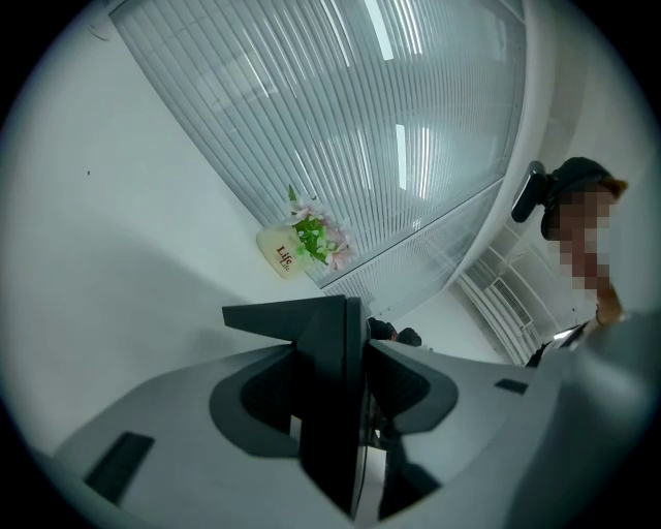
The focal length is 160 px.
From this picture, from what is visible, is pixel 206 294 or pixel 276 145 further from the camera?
pixel 276 145

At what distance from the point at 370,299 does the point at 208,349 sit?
3.644 feet

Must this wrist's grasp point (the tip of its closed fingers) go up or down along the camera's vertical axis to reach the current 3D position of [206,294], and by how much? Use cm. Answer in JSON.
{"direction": "up", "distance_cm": 2.6}

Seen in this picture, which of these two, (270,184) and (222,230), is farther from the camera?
(270,184)

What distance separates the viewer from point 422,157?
445 millimetres

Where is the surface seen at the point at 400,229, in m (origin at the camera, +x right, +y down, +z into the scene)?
(0.331, -0.170, 0.696)

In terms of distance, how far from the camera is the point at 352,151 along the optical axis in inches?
14.17

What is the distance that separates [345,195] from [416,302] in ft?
7.324

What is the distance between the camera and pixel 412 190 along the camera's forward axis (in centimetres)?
54.6

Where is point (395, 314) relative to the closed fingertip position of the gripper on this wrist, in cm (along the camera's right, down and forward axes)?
(89.5, 63.6, 193.3)

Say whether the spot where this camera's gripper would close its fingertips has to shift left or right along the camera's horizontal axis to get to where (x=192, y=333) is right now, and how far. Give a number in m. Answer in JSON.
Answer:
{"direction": "left", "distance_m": 0.112}

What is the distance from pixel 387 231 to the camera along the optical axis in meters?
0.672

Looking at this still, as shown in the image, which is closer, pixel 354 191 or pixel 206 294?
pixel 206 294

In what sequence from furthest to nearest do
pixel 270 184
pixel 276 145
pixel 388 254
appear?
1. pixel 388 254
2. pixel 270 184
3. pixel 276 145

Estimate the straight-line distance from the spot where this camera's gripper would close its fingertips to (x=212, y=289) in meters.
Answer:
0.129

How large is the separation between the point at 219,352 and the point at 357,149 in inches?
19.29

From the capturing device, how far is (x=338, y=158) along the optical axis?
14.25 inches

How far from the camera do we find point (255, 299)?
0.651 feet

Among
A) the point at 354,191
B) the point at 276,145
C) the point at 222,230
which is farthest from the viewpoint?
the point at 354,191

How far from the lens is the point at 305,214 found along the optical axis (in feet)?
0.851

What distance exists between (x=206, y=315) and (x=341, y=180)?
0.441 metres

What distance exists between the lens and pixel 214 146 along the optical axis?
0.228 m

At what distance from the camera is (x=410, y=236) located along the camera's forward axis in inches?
27.87

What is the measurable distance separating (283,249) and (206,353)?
22.2 cm

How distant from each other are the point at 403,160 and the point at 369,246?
376 mm

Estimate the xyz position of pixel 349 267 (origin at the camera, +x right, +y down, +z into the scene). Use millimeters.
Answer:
(89, 7, 721)

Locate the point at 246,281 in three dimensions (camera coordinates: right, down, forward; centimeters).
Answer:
(-11.5, 2.2, 19.8)
